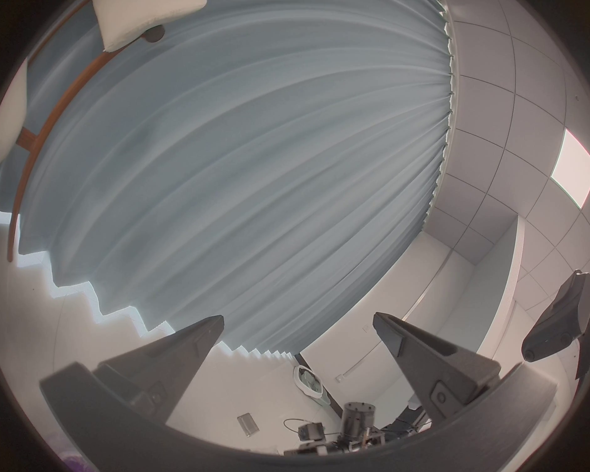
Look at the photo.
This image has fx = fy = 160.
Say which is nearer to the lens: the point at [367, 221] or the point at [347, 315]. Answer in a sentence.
Comparing the point at [367, 221] and the point at [347, 315], the smaller distance from the camera belongs to the point at [367, 221].

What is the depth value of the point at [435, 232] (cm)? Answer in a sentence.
The camera sees the point at [435, 232] at a depth of 205 centimetres.

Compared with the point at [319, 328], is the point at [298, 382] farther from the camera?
no

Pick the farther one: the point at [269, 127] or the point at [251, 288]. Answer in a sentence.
Between the point at [251, 288] and the point at [269, 127], the one that lies farther from the camera is the point at [251, 288].

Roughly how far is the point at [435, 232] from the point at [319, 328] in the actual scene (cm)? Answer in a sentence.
The vector from the point at [435, 232] to the point at [319, 328] has a length of 225 centimetres.

